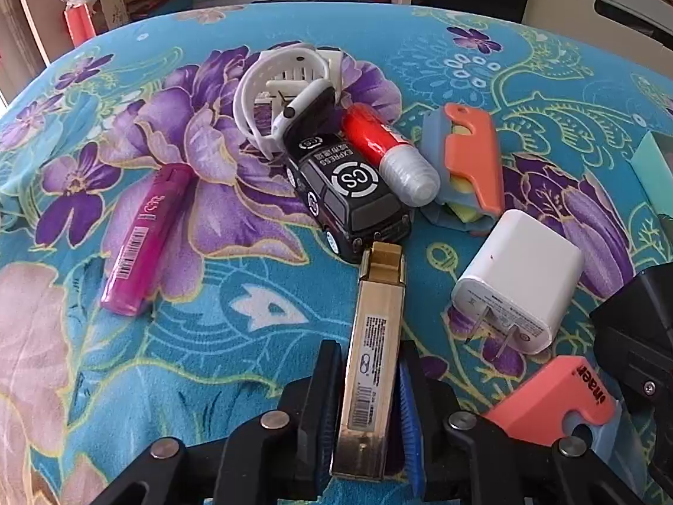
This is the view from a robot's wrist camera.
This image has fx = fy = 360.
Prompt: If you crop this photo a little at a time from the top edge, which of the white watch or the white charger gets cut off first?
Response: the white watch

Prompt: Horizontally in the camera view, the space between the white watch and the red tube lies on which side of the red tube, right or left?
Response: left

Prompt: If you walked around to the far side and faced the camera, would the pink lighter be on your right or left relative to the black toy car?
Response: right

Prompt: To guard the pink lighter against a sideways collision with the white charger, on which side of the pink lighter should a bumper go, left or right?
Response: right

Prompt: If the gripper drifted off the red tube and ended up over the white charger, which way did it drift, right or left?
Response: right

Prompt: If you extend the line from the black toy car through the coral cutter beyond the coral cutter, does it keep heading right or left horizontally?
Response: right

